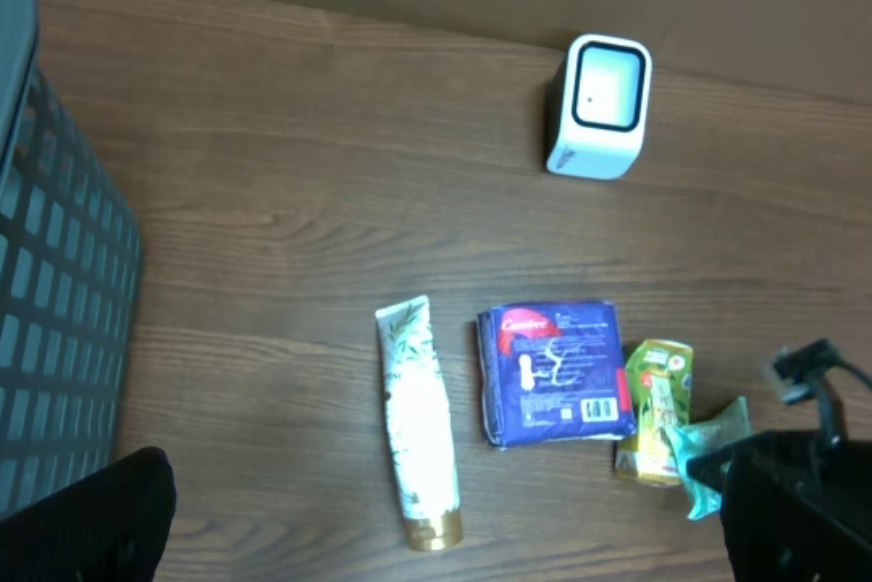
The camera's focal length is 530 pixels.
Sliding the tissue pack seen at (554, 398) over to the basket seen at (29, 233) would move it in the image in this vertical direction: up.
The direction the pale green tissue packet must move sideways to be horizontally centred in the image is left.
To place the tissue pack at the pale green tissue packet, the robot would have to move it horizontally to the right in the image.
Considering only the image's vertical axis, the way the basket seen at (29, 233) lies from the pale green tissue packet is up.
Against the tissue pack, in depth from the camera, the basket seen at (29, 233) is closer.
direction to move the tissue pack to reach the basket seen at (29, 233), left or right: left
